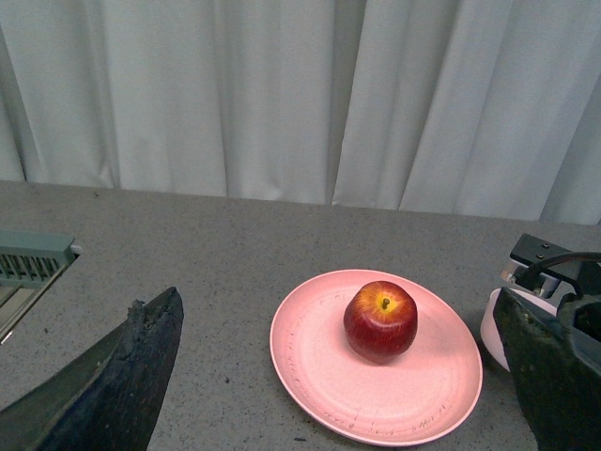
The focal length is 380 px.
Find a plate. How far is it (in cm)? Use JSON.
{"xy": [408, 401], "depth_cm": 37.8}
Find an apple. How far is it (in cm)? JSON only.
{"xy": [380, 314], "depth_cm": 38.4}
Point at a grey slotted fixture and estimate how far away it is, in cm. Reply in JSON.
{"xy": [34, 258], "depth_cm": 58.0}
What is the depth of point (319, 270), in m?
0.56
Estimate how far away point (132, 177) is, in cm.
72.5
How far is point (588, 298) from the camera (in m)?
0.28
